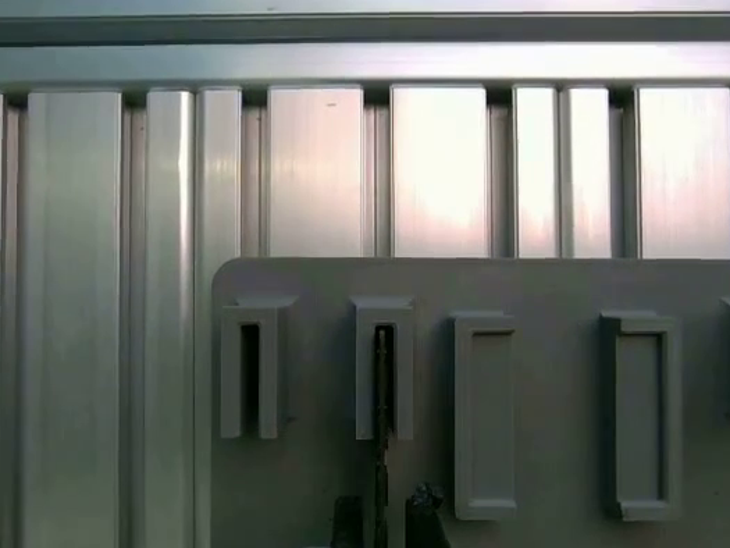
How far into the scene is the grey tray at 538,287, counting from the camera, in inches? 6.7
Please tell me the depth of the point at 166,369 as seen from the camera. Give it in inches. 6.8
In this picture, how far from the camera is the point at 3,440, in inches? 6.7
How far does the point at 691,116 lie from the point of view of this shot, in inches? 7.1
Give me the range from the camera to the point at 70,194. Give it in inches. 6.8
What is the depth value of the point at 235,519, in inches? 6.5
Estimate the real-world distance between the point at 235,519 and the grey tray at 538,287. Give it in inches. 4.6
